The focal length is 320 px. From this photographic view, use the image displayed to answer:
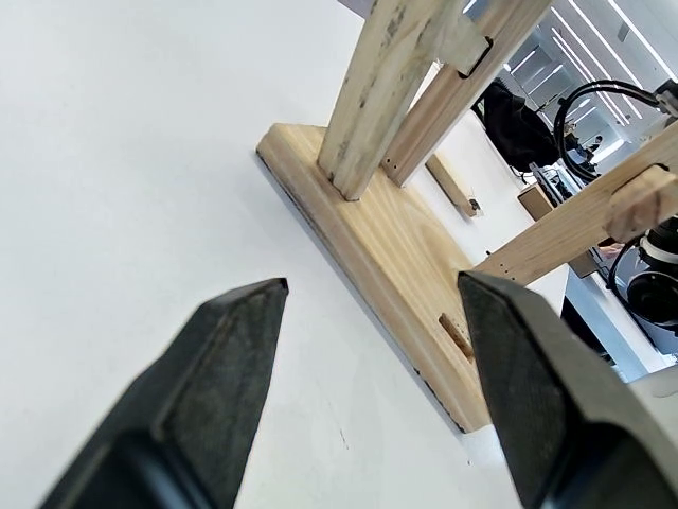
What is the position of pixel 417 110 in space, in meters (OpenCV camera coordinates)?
(0.049, -0.133, 0.266)

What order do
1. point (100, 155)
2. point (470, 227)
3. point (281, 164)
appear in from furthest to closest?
point (470, 227), point (281, 164), point (100, 155)

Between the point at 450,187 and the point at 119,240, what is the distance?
0.386m

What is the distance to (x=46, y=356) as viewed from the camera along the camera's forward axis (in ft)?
0.320

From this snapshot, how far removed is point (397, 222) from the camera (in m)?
0.249

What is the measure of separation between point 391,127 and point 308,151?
5.9cm

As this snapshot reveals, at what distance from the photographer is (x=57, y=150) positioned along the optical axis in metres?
0.131

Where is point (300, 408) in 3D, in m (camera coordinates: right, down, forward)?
(-0.025, 0.058, 0.136)

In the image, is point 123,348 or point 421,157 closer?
point 123,348

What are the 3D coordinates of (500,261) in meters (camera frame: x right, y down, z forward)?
(0.118, -0.008, 0.266)

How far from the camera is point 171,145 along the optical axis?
0.171 metres

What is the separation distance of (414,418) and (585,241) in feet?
0.534

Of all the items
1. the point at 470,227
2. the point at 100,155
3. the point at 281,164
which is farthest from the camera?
the point at 470,227

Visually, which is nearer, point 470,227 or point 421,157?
point 421,157

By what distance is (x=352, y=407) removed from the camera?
153 millimetres

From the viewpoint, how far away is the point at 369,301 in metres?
0.203

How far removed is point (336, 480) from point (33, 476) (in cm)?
9.6

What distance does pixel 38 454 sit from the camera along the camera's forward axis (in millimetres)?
88

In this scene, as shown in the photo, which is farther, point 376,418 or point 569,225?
point 569,225

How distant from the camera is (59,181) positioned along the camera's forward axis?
0.125 metres

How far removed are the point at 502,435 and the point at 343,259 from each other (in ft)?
0.472

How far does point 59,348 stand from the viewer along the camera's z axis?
0.100m

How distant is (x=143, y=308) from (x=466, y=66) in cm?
24.4
